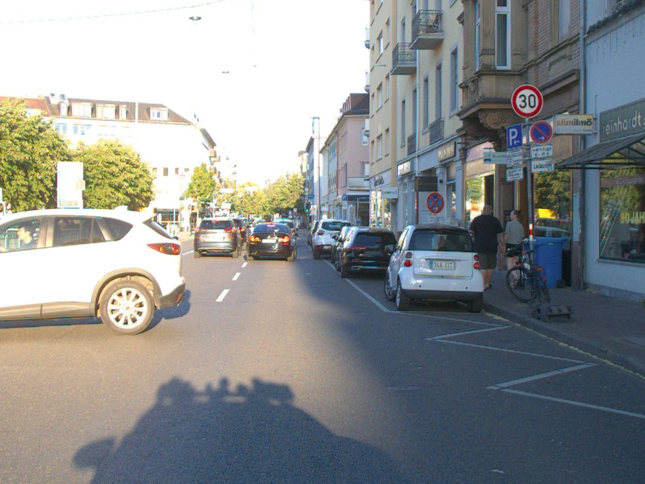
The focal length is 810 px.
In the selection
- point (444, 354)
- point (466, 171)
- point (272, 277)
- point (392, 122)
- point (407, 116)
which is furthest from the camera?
point (392, 122)

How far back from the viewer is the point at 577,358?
397 inches

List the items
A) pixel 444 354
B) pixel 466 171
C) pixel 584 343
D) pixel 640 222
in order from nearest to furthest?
pixel 444 354, pixel 584 343, pixel 640 222, pixel 466 171

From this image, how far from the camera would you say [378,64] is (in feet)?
174

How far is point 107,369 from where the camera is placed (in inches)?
336

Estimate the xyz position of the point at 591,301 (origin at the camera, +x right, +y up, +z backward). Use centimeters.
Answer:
(504, -106, -1527)

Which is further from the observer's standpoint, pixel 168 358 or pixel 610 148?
pixel 610 148

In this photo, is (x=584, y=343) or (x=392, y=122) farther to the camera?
(x=392, y=122)

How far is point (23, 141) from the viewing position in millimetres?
47352

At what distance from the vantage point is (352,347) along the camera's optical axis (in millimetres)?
10471

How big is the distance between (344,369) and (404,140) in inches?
1390

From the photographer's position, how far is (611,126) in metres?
16.1

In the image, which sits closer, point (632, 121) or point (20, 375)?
point (20, 375)

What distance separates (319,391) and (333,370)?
48.8 inches

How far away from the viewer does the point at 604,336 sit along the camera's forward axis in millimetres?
11312

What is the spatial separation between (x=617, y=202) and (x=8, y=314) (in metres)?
11.7

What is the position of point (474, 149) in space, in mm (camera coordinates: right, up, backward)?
(5097, 2946, -27102)

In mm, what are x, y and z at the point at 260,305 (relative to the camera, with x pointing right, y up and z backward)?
(-1189, -1166, -15490)

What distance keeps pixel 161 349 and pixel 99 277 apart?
151cm

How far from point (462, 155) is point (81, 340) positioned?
2016 centimetres

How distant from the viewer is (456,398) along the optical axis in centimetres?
746

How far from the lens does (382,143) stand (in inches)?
1999

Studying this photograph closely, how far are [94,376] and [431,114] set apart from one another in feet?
93.6
